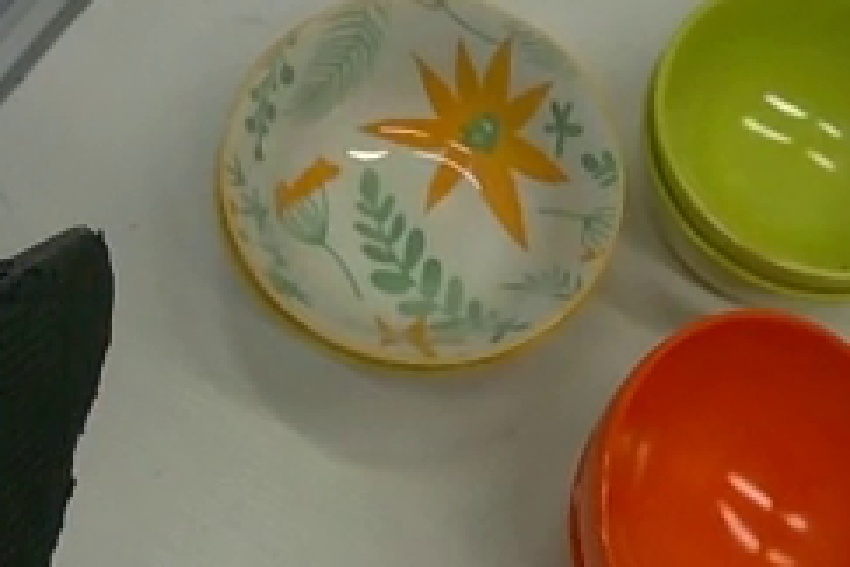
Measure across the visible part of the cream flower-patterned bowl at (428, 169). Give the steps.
True span ≈ 12.0 cm
Opposite edges: (218, 182), (620, 182)
Span in the image = 620 - 218 = 402 px
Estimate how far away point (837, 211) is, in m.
0.463
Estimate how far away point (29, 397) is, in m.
0.129
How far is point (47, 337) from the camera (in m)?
0.133
